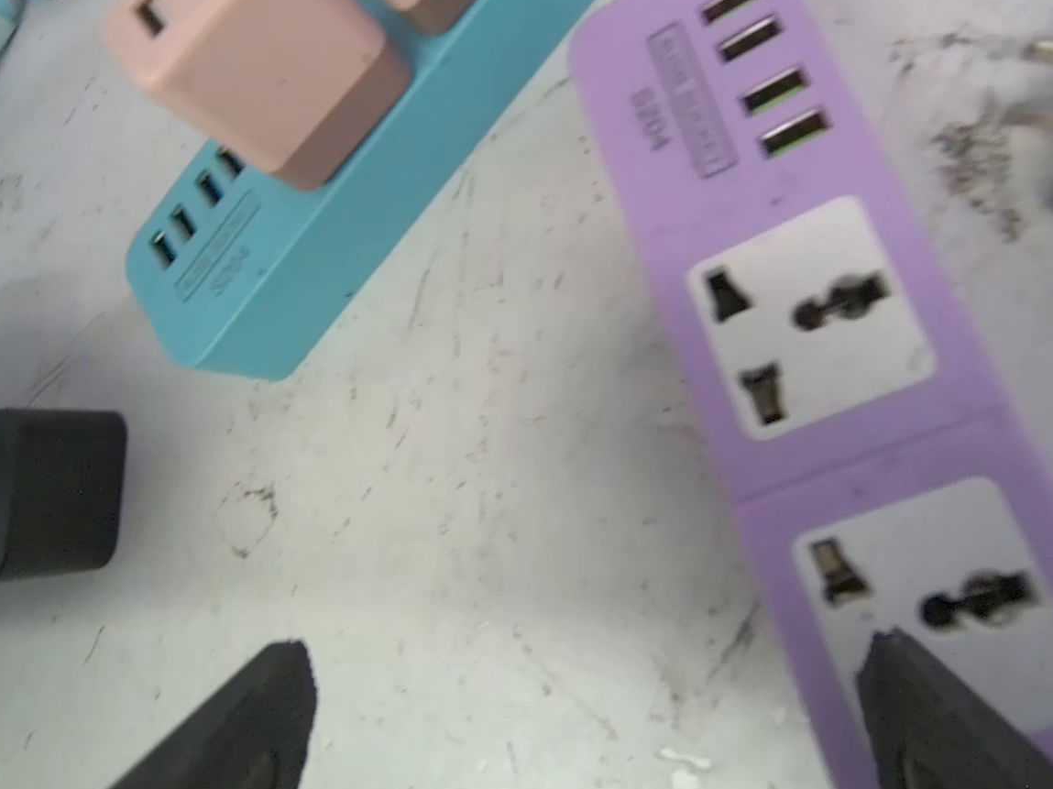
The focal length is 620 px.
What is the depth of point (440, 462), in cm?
16.9
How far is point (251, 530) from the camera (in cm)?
18.7
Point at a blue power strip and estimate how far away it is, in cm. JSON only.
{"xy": [246, 290], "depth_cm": 16.3}
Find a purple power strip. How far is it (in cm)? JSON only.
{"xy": [905, 522], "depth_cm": 10.2}
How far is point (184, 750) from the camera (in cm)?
7.2
